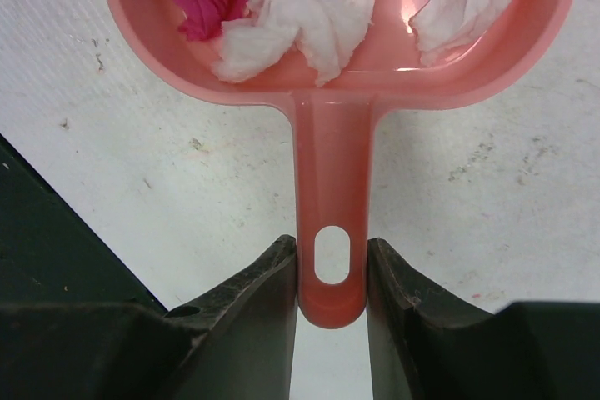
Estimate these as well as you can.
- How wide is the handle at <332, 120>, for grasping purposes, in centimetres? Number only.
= 2.4
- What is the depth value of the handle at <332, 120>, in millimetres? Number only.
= 116
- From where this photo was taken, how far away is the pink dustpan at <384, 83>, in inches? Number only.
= 5.2
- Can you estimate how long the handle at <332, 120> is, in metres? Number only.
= 0.083
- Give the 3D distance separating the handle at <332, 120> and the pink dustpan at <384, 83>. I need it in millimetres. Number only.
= 30
